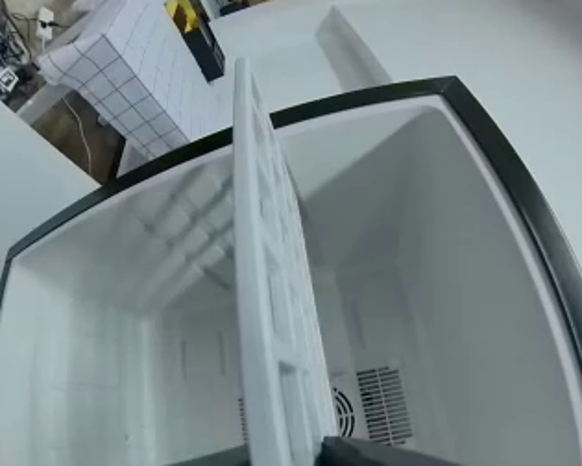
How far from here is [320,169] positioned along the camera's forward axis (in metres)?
0.210

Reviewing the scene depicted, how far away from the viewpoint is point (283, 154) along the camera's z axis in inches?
7.68

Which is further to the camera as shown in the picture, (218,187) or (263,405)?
(218,187)

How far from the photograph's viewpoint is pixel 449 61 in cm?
102.0

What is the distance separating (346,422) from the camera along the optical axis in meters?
0.248

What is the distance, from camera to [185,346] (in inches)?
13.35

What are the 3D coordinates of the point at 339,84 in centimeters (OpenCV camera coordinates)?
(17.8, -58.9, 107.2)

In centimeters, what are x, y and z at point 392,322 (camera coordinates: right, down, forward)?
(11.7, 10.0, 29.4)

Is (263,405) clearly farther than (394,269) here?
No

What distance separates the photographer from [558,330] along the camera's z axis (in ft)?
0.276

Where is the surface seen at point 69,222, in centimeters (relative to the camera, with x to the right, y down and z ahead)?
(-18.6, -1.8, 20.7)

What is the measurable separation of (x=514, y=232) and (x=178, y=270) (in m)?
0.299

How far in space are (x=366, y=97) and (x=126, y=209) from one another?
0.640 ft

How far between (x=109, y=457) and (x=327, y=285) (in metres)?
0.342

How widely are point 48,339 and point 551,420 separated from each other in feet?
1.356

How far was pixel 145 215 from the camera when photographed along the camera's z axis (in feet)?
0.724

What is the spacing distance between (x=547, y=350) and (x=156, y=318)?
0.420 metres

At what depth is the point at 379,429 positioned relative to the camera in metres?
0.237

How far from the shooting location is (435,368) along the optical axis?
24.8 cm

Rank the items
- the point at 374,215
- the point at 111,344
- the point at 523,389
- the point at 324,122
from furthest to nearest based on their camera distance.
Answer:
the point at 111,344 → the point at 374,215 → the point at 324,122 → the point at 523,389

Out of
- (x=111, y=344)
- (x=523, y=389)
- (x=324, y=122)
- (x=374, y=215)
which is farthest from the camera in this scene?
(x=111, y=344)

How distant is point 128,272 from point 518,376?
352mm

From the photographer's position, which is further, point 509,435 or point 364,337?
point 364,337
